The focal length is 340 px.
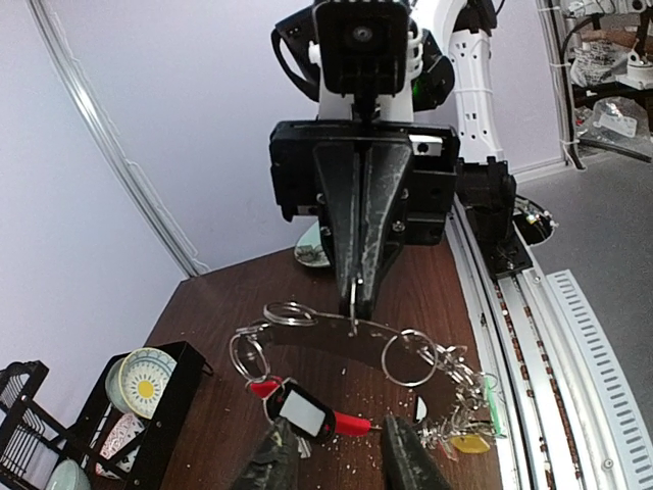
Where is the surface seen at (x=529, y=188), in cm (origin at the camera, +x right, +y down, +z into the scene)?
(38.5, -13.3, 60.6)

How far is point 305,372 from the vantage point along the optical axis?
47.9cm

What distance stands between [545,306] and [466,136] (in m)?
0.26

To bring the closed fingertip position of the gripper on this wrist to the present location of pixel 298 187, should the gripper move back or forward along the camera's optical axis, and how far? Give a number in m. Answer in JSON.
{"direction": "forward", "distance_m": 0.088}

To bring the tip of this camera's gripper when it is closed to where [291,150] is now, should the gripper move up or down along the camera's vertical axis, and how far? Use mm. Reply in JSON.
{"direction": "up", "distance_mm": 103}

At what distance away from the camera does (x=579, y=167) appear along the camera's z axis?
585mm

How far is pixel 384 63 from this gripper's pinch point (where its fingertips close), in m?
0.13

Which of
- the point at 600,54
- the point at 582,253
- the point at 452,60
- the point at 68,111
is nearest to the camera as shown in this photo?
the point at 452,60

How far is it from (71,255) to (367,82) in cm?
75.1

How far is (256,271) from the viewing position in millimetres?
767

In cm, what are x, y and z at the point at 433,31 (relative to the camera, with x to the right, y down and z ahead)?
(9.4, -21.9, 27.8)

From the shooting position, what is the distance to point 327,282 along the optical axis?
63.2 centimetres

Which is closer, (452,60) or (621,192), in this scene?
(452,60)

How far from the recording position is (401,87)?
13.1 cm

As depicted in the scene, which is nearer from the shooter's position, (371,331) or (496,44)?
(371,331)

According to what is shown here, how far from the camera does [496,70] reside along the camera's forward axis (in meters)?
0.56

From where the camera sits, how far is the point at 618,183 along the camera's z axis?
498 millimetres

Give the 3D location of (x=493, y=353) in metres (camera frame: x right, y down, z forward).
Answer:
(0.193, 0.122, 0.382)

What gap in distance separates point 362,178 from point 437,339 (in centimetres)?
34.2

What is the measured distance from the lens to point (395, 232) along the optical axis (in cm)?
17.8

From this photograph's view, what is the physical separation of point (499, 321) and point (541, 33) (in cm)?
55.5

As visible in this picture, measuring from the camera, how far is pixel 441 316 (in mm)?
462

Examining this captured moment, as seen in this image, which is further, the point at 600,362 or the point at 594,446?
the point at 600,362

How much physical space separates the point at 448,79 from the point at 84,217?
0.78 meters

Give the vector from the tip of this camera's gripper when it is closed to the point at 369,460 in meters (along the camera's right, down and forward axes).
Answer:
(0.036, 0.177, 0.241)

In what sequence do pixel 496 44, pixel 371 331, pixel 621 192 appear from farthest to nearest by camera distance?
1. pixel 496 44
2. pixel 621 192
3. pixel 371 331

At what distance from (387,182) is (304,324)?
0.07m
